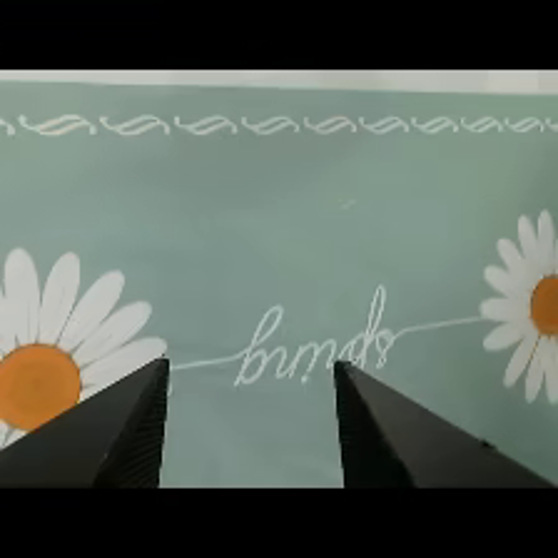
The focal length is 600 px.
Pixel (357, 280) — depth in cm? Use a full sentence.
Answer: Looking through the camera, pixel (357, 280) is about 32.5 cm away.
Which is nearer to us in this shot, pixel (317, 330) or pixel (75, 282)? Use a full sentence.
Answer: When pixel (317, 330) and pixel (75, 282) are compared by distance to the camera, the closer is pixel (75, 282).
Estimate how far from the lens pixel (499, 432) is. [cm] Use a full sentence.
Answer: Relative to the camera, pixel (499, 432) sits at a depth of 36.7 cm.
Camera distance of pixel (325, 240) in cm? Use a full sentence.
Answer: In camera coordinates, pixel (325, 240) has a depth of 31.7 cm.
